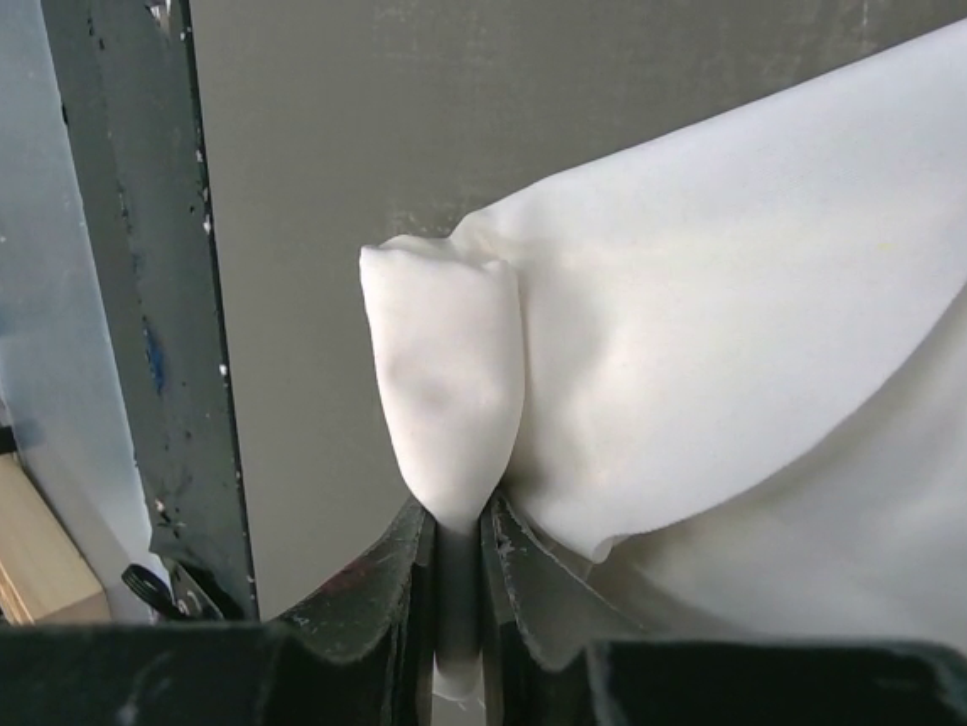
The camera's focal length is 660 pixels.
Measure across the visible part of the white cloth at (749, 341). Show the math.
True size ≈ 5.2 cm
Endpoints: (671, 135), (794, 460)
Size in the image = √((794 − 671)² + (460 − 135)²) = 347 px
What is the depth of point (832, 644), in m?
0.034
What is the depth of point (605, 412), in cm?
11.8
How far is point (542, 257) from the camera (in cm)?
11.9
